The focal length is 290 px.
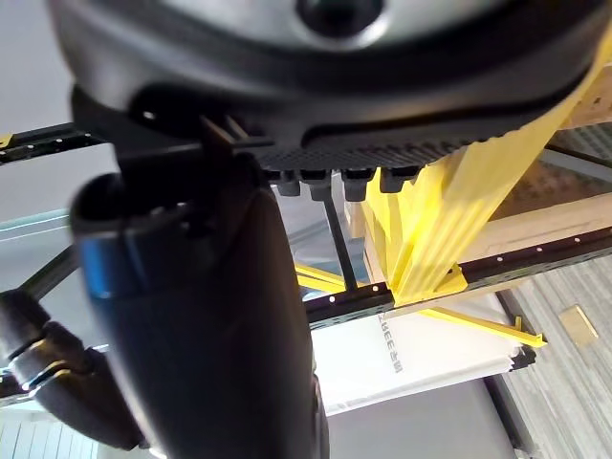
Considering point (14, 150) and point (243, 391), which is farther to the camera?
point (14, 150)

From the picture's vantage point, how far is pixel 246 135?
0.066m

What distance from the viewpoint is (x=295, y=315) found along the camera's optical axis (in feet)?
0.222

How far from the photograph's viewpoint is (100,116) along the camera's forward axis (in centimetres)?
5.7

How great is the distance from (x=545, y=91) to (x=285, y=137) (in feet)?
0.189

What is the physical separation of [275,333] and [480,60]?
2.63 inches

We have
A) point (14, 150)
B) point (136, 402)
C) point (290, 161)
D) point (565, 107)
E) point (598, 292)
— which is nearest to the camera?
point (136, 402)

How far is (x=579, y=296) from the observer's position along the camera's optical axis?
3.042 ft

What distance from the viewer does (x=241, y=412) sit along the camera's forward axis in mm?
57

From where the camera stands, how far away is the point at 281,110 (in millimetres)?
61

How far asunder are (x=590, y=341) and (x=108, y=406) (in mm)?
1269

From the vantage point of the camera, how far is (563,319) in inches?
39.48

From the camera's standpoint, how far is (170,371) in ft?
0.162

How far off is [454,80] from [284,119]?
0.115 feet

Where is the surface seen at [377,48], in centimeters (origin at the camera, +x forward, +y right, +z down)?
(5.3, 1.2, -3.4)

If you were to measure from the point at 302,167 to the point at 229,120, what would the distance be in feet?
0.111

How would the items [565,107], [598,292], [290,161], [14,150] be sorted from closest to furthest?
[290,161], [565,107], [14,150], [598,292]

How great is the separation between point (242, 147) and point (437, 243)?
0.209 m

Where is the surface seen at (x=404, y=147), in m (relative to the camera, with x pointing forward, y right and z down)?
(0.077, 0.024, -0.023)

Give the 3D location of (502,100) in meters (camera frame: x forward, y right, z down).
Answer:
(0.063, 0.041, -0.029)

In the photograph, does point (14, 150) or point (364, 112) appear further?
point (14, 150)

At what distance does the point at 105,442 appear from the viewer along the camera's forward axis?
0.177 m

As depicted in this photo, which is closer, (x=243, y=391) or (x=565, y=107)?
(x=243, y=391)
